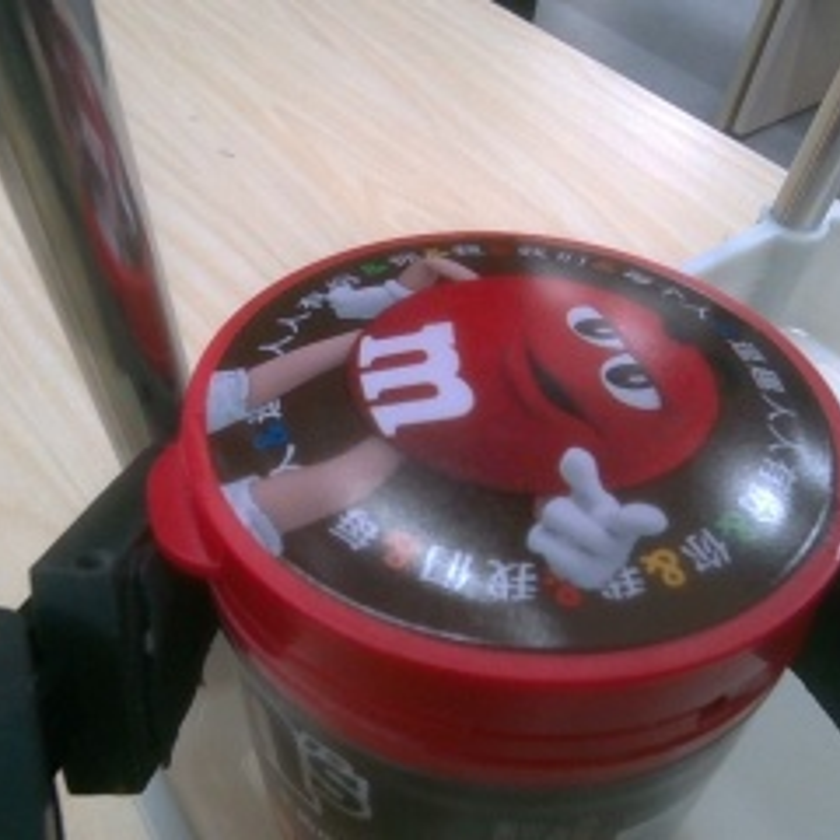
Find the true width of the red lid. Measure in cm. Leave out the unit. 6.1
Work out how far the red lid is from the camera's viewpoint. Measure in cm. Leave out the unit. 6.9
